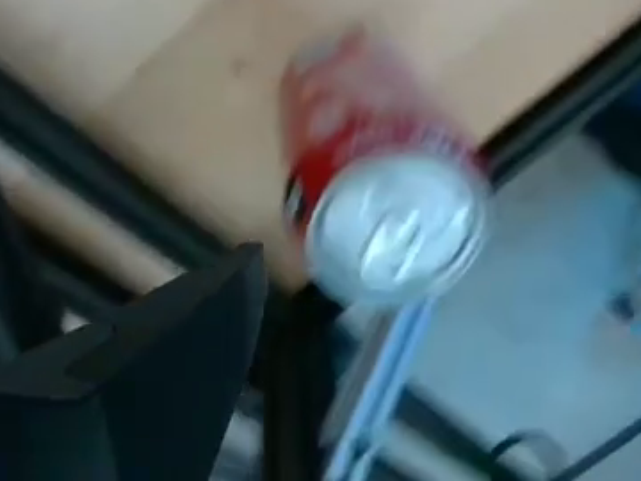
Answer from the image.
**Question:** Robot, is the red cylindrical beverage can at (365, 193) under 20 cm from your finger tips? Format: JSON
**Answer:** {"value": true}

